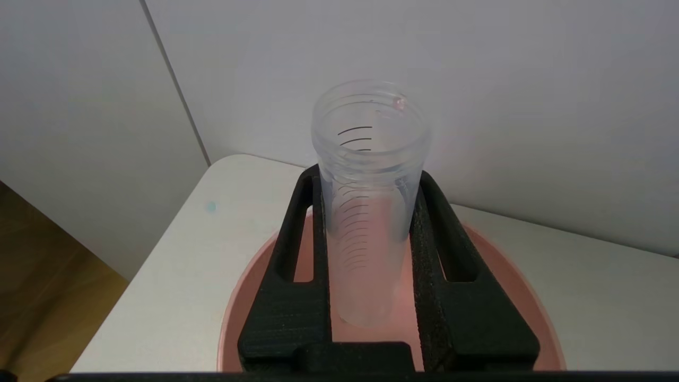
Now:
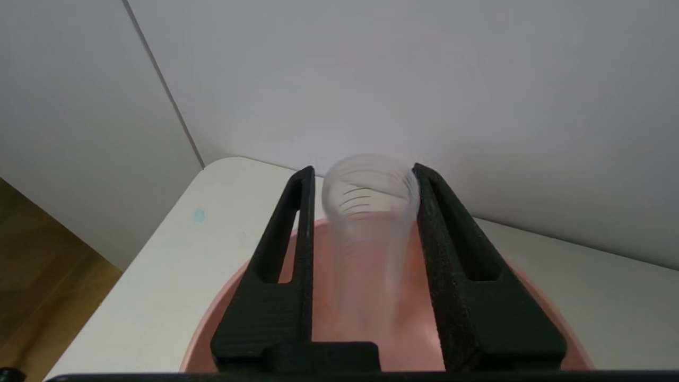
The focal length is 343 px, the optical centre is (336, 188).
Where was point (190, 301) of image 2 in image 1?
[208, 283]
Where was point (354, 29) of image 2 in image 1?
[354, 43]
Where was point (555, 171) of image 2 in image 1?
[524, 162]
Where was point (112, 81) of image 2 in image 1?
[128, 86]
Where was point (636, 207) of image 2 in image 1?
[591, 191]
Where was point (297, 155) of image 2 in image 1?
[302, 151]
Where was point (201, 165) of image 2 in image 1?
[208, 163]
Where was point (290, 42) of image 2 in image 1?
[298, 53]
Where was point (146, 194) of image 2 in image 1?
[150, 191]
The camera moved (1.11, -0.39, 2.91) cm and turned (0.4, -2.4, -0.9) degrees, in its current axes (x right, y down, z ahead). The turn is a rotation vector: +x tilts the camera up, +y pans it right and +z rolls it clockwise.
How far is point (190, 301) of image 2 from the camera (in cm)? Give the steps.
In image 1: (208, 283)
Lens distortion: small
Without the rotation = (208, 283) rotated by (-0.4, 2.4, 0.9) degrees = (222, 282)
Parallax in x = 222 − 190 = 32 px
Pixels from centre = 222 − 336 = -114 px
Depth = (focal length × move right − pixels from centre × move ahead) ÷ parallax = (343 × 1.11 − (-114) × 2.91) ÷ 32 = (380.73 − (-331.74)) ÷ 32 = 712.47 ÷ 32 = 22.3 cm
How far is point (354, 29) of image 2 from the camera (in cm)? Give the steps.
In image 1: (354, 43)
Lens distortion: small
Without the rotation = (354, 43) rotated by (-0.4, 2.4, 0.9) degrees = (371, 46)
Parallax in x = 371 − 354 = 17 px
Pixels from centre = 371 − 336 = 35 px
Depth = (focal length × move right − pixels from centre × move ahead) ÷ parallax = (343 × 1.11 − 35 × 2.91) ÷ 17 = (380.73 − 101.85) ÷ 17 = 278.88 ÷ 17 = 16.4 cm
